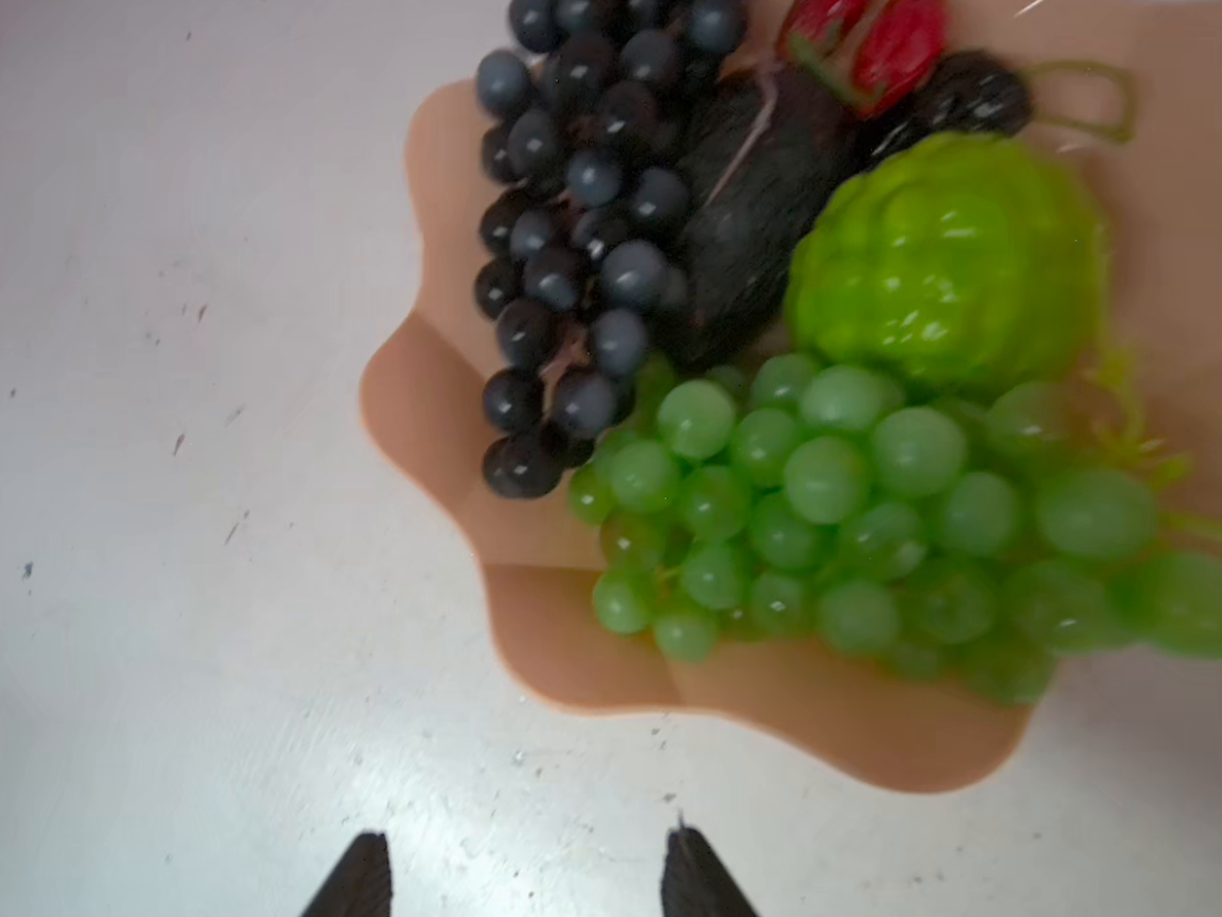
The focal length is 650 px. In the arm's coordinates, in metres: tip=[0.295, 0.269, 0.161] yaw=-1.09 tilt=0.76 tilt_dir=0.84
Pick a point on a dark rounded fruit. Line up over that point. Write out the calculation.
Dark rounded fruit: at (514, 392)
Where the gripper would land: (654, 744)
Offset right in the image ≈ -0.024 m
Offset up in the image ≈ 0.097 m
Image right, in the arm's axes = (cos(yaw), sin(yaw)) = (cos(-1.09), sin(-1.09)) = (0.462, -0.887)
Image up, in the arm's axes = (-sin(yaw), cos(yaw)) = (0.887, 0.462)
Move = offset right × image right + offset up × image up = -0.024 × (0.462, -0.887) + 0.097 × (0.887, 0.462) = (0.075, 0.066) m
New position = tip + move = (0.295, 0.269) + (0.075, 0.066) = (0.370, 0.335) m
Length of the move = √(0.075² + 0.066²) = 0.100 m
Lined up to begin with (within 0.02 m)? 0.100 ≥ 0.02, so no
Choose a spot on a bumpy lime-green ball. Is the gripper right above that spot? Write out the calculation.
Bumpy lime-green ball: at (948, 270)
Where the gripper would land: (654, 744)
Offset right in the image ≈ 0.084 m
Offset up in the image ≈ 0.109 m
Image right, in the arm's axes = (cos(yaw), sin(yaw)) = (cos(-1.09), sin(-1.09)) = (0.462, -0.887)
Image up, in the arm's axes = (-sin(yaw), cos(yaw)) = (0.887, 0.462)
Move = offset right × image right + offset up × image up = 0.084 × (0.462, -0.887) + 0.109 × (0.887, 0.462) = (0.135, -0.024) m
New position = tip + move = (0.295, 0.269) + (0.135, -0.024) = (0.430, 0.245) m
Length of the move = √(0.135² + (-0.024)²) = 0.137 m
Lined up (within 0.02 m)? 0.137 ≥ 0.02, so no
